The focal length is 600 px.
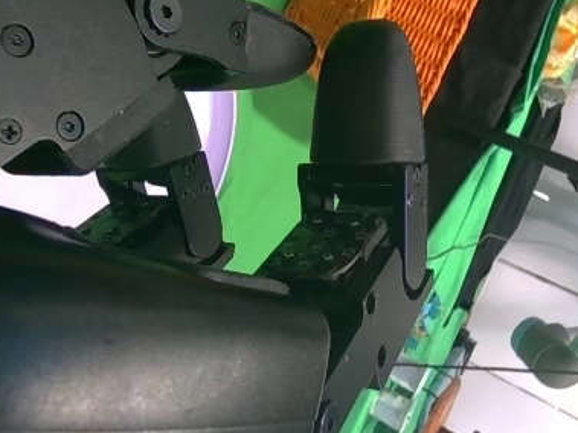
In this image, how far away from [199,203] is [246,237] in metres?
0.35

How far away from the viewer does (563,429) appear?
178.6 cm

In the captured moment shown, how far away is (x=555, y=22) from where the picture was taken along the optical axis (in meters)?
0.91

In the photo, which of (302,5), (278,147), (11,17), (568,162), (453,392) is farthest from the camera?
(453,392)

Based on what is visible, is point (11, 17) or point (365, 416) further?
point (365, 416)

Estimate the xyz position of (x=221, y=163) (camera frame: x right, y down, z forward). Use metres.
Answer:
(-0.043, -0.035, 0.395)

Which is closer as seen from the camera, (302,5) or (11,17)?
(11,17)

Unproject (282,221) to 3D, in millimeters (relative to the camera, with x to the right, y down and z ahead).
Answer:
(-5, 4, 575)

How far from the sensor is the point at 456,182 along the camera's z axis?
35.41 inches

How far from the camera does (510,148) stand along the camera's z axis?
0.87 metres

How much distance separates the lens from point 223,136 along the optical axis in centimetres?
39.0

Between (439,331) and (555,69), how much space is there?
0.56 metres

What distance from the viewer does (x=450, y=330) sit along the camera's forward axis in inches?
53.16

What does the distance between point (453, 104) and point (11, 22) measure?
35.25 inches

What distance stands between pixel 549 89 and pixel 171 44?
3.359 feet

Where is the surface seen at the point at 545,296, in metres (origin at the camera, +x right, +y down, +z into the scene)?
(0.791, 0.248, 1.788)

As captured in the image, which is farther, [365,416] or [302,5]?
[365,416]

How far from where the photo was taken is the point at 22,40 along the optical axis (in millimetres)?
93

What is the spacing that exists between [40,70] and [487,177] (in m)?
0.92

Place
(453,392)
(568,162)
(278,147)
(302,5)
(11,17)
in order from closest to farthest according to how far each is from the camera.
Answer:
(11,17), (302,5), (278,147), (568,162), (453,392)

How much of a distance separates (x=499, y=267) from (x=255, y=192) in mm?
1522

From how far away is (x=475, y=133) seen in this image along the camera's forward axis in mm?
874

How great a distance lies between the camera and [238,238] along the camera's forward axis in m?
0.51
